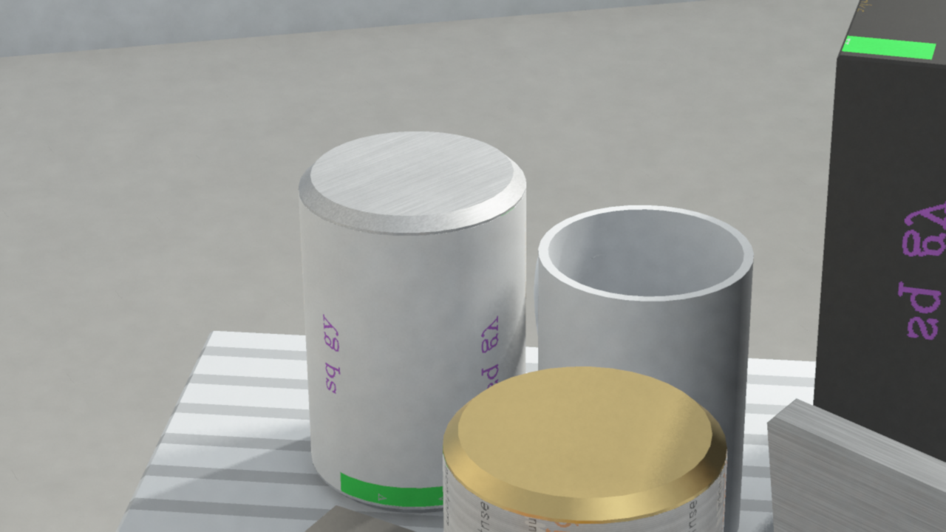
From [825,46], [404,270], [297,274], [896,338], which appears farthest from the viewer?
[825,46]

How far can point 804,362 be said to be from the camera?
83.6 centimetres

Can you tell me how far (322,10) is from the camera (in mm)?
3693

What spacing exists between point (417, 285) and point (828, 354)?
153 mm

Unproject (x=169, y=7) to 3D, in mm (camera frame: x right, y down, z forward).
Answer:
(-493, -421, 3637)

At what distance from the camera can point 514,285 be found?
2.381ft

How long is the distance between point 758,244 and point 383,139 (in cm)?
227.3

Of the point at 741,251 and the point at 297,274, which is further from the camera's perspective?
the point at 297,274

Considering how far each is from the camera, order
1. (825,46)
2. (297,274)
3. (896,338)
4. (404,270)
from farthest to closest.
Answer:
(825,46), (297,274), (404,270), (896,338)

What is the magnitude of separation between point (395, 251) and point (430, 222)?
0.047 ft

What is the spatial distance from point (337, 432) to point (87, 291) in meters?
2.190

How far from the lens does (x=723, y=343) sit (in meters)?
0.687

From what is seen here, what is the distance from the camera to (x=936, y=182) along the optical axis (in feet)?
1.874

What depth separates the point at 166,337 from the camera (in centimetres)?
277.2

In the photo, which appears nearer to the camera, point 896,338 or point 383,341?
point 896,338

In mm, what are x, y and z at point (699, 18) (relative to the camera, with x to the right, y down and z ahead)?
(379, -415, 3748)

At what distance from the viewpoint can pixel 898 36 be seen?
57.5cm

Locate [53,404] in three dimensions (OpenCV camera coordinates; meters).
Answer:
(-0.492, 0.163, 2.628)

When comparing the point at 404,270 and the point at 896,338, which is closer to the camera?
the point at 896,338

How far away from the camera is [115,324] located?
2802mm

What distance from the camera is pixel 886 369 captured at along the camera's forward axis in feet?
1.964

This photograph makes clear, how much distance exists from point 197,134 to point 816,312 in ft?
3.348

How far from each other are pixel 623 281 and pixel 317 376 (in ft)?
0.347
